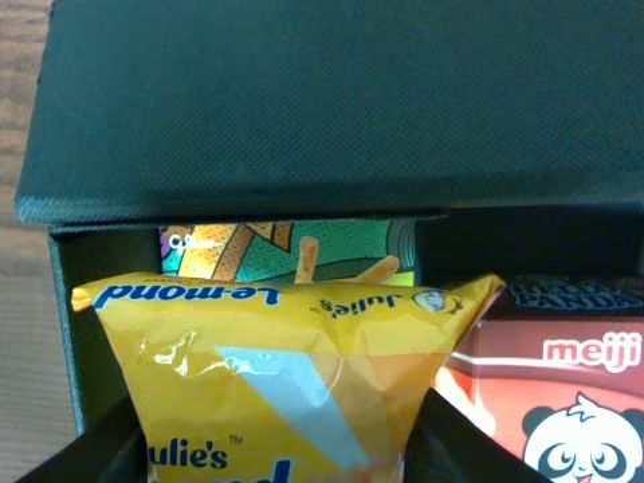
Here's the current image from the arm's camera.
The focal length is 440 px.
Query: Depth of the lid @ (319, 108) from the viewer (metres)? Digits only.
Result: 0.081
